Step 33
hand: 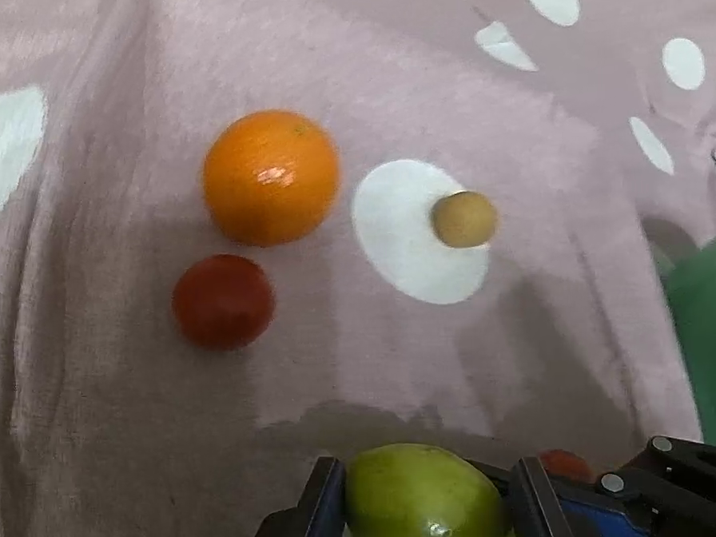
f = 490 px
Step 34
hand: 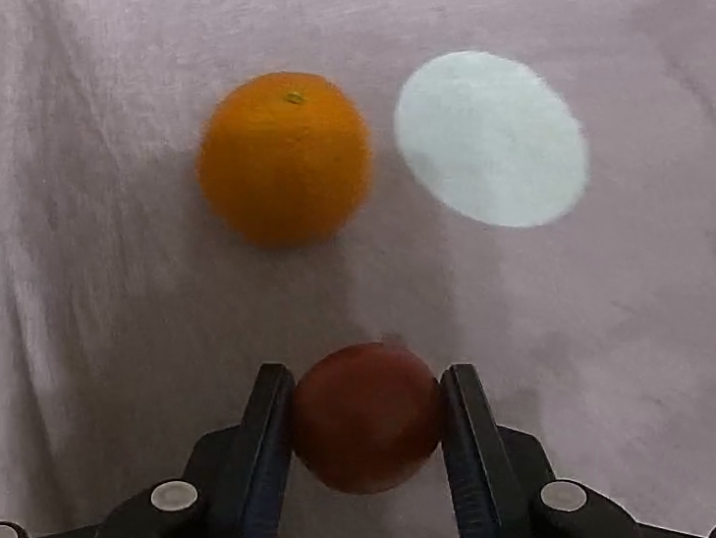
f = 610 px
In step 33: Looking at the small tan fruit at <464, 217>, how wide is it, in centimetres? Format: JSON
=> {"estimate_cm": 3.0}
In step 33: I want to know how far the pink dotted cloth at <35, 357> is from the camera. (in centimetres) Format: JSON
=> {"estimate_cm": 9.6}
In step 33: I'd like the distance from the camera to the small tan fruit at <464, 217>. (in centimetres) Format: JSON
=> {"estimate_cm": 20.3}
